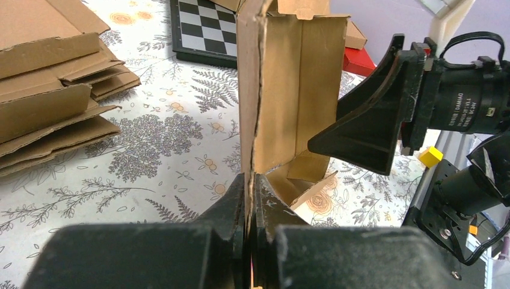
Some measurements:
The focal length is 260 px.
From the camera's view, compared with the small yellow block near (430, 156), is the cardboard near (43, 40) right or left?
left
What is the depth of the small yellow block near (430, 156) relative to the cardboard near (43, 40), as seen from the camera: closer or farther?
farther
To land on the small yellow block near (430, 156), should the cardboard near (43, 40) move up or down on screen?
down
